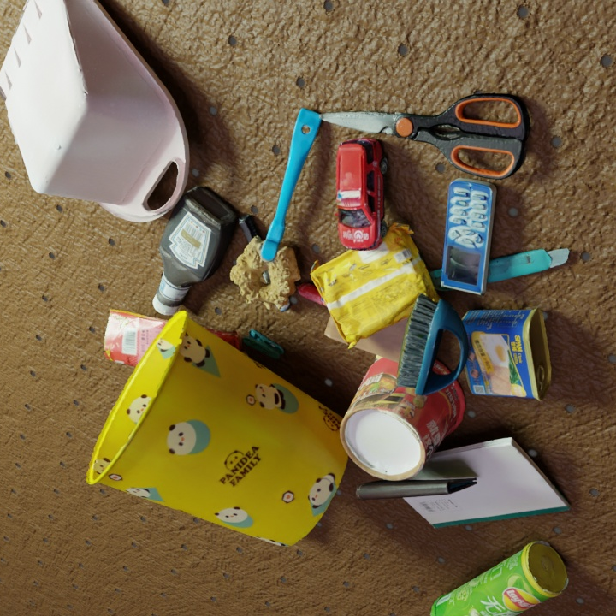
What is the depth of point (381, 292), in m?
0.862
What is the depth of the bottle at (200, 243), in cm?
100.3
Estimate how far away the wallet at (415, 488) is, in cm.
95.2
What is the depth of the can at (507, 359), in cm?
87.6
